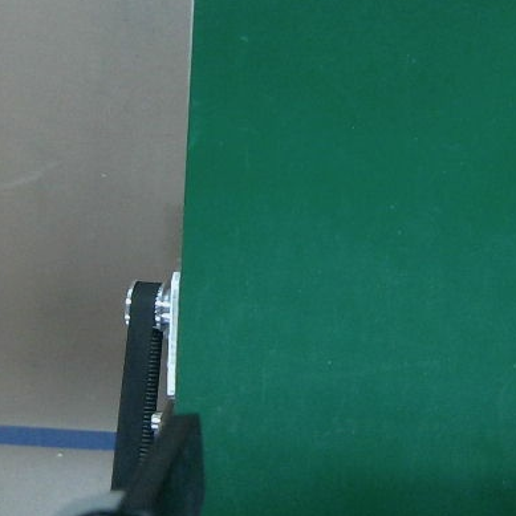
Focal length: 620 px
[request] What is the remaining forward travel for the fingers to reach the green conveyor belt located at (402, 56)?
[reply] 6.7 centimetres
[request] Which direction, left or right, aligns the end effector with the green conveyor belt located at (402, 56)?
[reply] Right
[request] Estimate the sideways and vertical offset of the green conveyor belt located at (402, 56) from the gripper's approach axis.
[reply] Right 1.1 centimetres, up 10.2 centimetres
